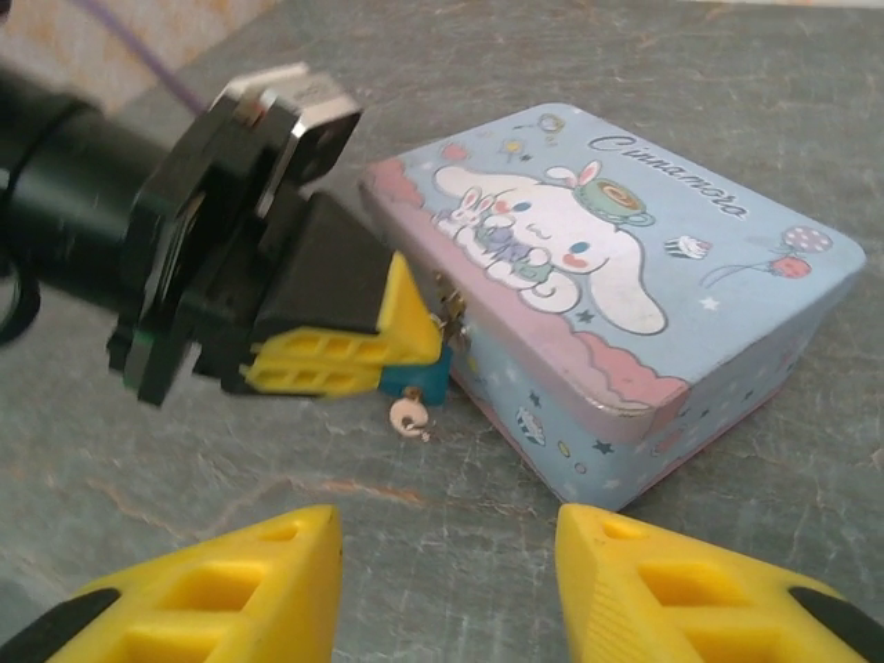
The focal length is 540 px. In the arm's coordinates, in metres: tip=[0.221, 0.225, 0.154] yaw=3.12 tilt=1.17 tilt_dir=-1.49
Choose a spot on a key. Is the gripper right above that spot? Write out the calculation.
Key: pixel (409, 412)
Spot straight below the gripper: (536, 662)
Offset right in the image ~ -0.030 m
Offset up in the image ~ 0.068 m
Image right, in the arm's axes = (cos(yaw), sin(yaw)) = (cos(3.12), sin(3.12)) = (-1.000, 0.022)
Image up, in the arm's axes = (-sin(yaw), cos(yaw)) = (-0.022, -1.000)
Move = offset right * image right + offset up * image up = -0.030 * (-1.000, 0.022) + 0.068 * (-0.022, -1.000) = (0.029, -0.069) m
New position = tip + move = (0.221, 0.225) + (0.029, -0.069) = (0.250, 0.156) m
Distance to move = sqrt(0.029**2 + (-0.069)**2) = 0.075 m
Lined up (within 0.02 m)? 0.075 >= 0.02, so no
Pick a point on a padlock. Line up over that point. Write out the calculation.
Padlock: pixel (415, 381)
Spot straight below the gripper: (536, 662)
Offset right in the image ~ -0.027 m
Offset up in the image ~ 0.077 m
Image right, in the arm's axes = (cos(yaw), sin(yaw)) = (cos(3.12), sin(3.12)) = (-1.000, 0.022)
Image up, in the arm's axes = (-sin(yaw), cos(yaw)) = (-0.022, -1.000)
Move = offset right * image right + offset up * image up = -0.027 * (-1.000, 0.022) + 0.077 * (-0.022, -1.000) = (0.025, -0.078) m
New position = tip + move = (0.221, 0.225) + (0.025, -0.078) = (0.246, 0.147) m
Distance to move = sqrt(0.025**2 + (-0.078)**2) = 0.082 m
Lined up before the move (within 0.02 m)? 0.082 >= 0.02, so no
